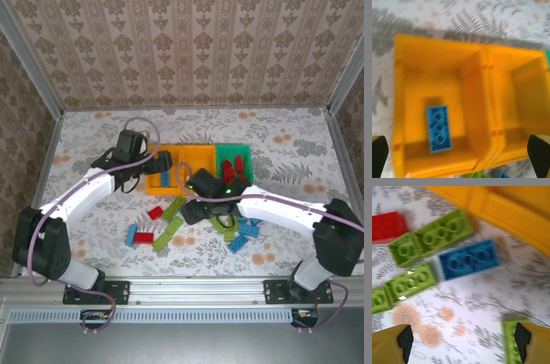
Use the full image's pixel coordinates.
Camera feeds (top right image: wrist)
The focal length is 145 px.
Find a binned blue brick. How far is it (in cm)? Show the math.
Position in the image: (438, 128)
Opposite edges: (436, 106), (441, 151)
Size in the image = √((441 - 436)² + (151 - 106)²) = 45 px
Real size ≈ 6.5 cm
Distance = focal length × real size / size in the image = 145 × 6.5 / 45 = 20.9 cm
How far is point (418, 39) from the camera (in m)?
0.173
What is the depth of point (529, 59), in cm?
25.0
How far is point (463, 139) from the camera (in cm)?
24.2
